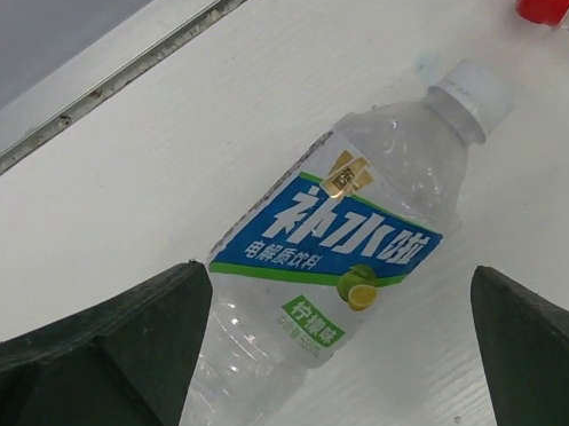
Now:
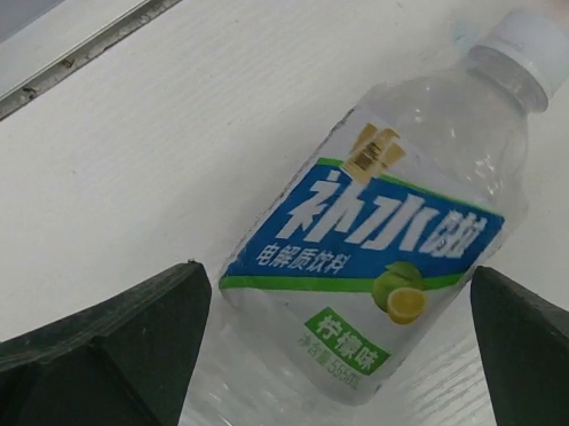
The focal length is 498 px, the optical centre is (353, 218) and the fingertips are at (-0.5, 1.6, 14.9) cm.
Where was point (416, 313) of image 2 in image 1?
[368, 303]
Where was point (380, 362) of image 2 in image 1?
[337, 338]
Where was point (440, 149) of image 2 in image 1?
[399, 176]
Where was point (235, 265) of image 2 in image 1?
[224, 253]
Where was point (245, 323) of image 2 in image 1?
[231, 302]
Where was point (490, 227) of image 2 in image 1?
[431, 242]
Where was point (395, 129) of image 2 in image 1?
[366, 158]
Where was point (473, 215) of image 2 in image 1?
[420, 234]
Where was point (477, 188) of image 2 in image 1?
[425, 211]
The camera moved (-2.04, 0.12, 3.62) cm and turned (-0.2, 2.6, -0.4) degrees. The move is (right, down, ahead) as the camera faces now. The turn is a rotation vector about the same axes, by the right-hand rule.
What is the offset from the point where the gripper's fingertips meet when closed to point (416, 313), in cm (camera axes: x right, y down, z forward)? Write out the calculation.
Same point in image 1: (368, 303)
Lens distortion: small
Corrected for the turn = (368, 303) rotated by (0.2, -2.6, 0.4) degrees = (345, 301)
Parallax in x = 345 − 416 = -71 px
Pixels from centre = 345 − 353 = -8 px
Depth = (focal length × move right − pixels from centre × move ahead) / parallax = (498 × (-2.04) − (-8) × 3.62) / (-71) = (-1015.92 − (-28.96)) / (-71) = -986.96 / (-71) = 13.9 cm
Right of the camera = (x − centre x) × depth / focal length = (416 − 353) × 13.9 / 498 = 1.8 cm
Down from the camera = (y − centre y) × depth / focal length = (313 − 218) × 13.9 / 498 = 2.7 cm
From the fingertips = (right, down, depth) − fingertips = (1.8, 2.7, 13.9) − (-0.5, 1.6, 14.9) = (2.3, 1.1, -1.0) cm
Is that point where the fingertips would close? maybe
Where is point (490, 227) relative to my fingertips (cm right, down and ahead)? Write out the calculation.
Same point in image 1: (431, 242)
Lens distortion: small
Corrected for the turn = (431, 242) rotated by (0.2, -2.6, 0.4) degrees = (408, 241)
Parallax in x = 408 − 490 = -82 px
Pixels from centre = 408 − 353 = 55 px
Depth = (focal length × move right − pixels from centre × move ahead) / parallax = (498 × (-2.04) − 55 × 3.62) / (-82) = (-1015.92 − 199.1) / (-82) = -1215.02 / (-82) = 14.8 cm
Right of the camera = (x − centre x) × depth / focal length = (490 − 353) × 14.8 / 498 = 4.1 cm
Down from the camera = (y − centre y) × depth / focal length = (227 − 218) × 14.8 / 498 = 0.3 cm
From the fingertips = (right, down, depth) − fingertips = (4.1, 0.3, 14.8) − (-0.5, 1.6, 14.9) = (4.6, -1.3, -0.1) cm
Is that point where the fingertips would close? maybe
